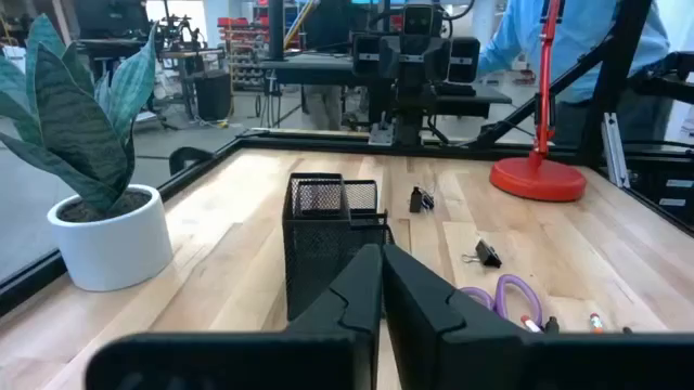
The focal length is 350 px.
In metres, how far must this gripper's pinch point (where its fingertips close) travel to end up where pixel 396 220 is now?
0.372

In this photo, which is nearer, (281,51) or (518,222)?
(518,222)

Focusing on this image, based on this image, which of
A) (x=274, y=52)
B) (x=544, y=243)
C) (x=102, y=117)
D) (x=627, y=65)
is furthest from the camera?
(x=274, y=52)

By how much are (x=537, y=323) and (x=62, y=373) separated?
0.376 m

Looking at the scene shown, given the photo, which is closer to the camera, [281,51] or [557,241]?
[557,241]

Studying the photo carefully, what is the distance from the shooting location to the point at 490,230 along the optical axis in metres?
0.459

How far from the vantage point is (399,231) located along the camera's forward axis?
1.481ft

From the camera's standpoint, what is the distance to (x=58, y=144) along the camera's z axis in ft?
0.980

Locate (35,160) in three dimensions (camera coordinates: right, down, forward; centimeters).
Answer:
(-26.8, -3.2, 29.5)

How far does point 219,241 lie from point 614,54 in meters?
0.716

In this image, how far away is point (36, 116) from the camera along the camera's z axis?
290 millimetres

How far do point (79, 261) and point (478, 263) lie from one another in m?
0.408

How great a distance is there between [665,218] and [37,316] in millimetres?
751

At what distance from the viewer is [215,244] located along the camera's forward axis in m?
0.403

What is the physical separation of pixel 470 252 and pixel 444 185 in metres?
0.193

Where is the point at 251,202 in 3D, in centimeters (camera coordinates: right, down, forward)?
(-14.5, 0.5, 51.3)

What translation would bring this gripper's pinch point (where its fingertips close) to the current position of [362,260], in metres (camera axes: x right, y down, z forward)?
(-0.007, -0.003, -0.019)

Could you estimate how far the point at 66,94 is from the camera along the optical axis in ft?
0.915

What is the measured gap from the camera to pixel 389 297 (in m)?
0.091

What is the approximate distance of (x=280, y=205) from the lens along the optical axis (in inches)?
19.97

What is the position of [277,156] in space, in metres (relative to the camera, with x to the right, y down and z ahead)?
(-0.146, -0.083, 0.701)

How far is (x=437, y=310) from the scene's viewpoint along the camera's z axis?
65mm

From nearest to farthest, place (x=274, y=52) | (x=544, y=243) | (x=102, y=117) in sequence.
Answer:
(x=102, y=117), (x=544, y=243), (x=274, y=52)

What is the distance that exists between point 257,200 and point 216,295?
0.209m

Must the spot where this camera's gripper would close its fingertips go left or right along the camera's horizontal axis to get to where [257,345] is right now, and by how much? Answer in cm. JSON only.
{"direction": "left", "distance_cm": 1.9}

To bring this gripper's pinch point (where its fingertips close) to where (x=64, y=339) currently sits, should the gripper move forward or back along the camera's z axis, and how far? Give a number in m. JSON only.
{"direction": "forward", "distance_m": 0.167}
